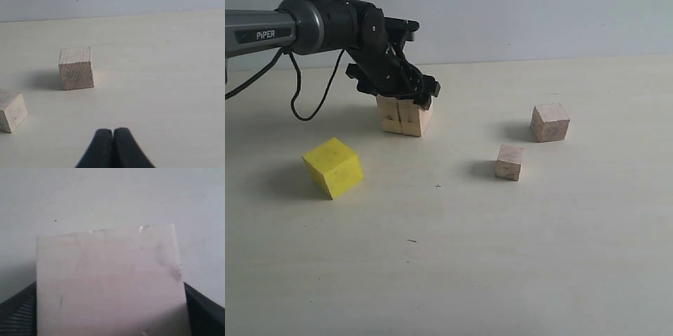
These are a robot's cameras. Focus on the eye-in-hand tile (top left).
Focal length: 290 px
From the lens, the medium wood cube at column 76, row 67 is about 43 cm away.
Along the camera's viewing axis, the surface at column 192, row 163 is 33 cm out.
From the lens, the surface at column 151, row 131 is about 37 cm away.
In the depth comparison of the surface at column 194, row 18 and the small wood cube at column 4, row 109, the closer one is the small wood cube at column 4, row 109.
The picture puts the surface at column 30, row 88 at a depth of 47 cm.
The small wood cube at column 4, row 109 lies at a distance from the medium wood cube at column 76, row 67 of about 12 cm.
